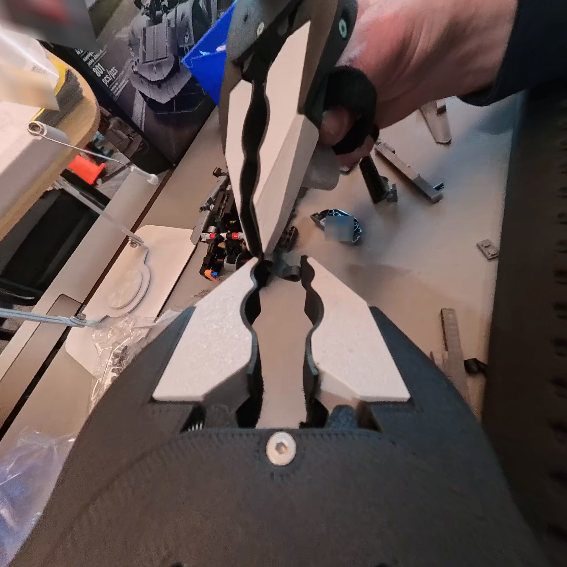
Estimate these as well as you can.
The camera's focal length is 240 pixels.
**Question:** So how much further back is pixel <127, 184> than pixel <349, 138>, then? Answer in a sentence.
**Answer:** The difference in camera distance, pixel <127, 184> minus pixel <349, 138>, is 395 mm.

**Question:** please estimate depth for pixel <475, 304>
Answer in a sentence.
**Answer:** The depth of pixel <475, 304> is 172 mm.

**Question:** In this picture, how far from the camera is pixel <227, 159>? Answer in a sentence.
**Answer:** In this image, the depth of pixel <227, 159> is roughly 141 mm.

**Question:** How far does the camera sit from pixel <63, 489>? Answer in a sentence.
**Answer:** Looking through the camera, pixel <63, 489> is about 47 mm away.

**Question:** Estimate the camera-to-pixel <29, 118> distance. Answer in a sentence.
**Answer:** The distance between the lens and pixel <29, 118> is 202 mm.

